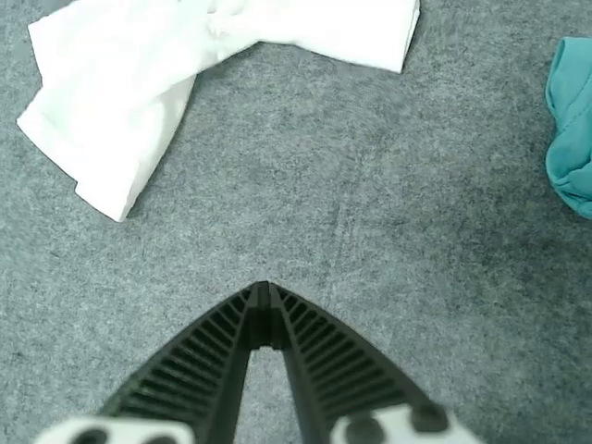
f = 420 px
From the lens, the spot at x=484, y=341 is about 26.2 centimetres away.
The spot at x=96, y=425 has a depth from the camera of 7.4 centimetres.
Along the camera's viewing axis, the spot at x=364, y=205 is 29.1 centimetres out.
Of the spot at x=399, y=265 and the spot at x=265, y=68, the one sitting further away is the spot at x=265, y=68.
Taking the spot at x=584, y=123 as the reference, the spot at x=330, y=158 is farther away by 6.0 centimetres.
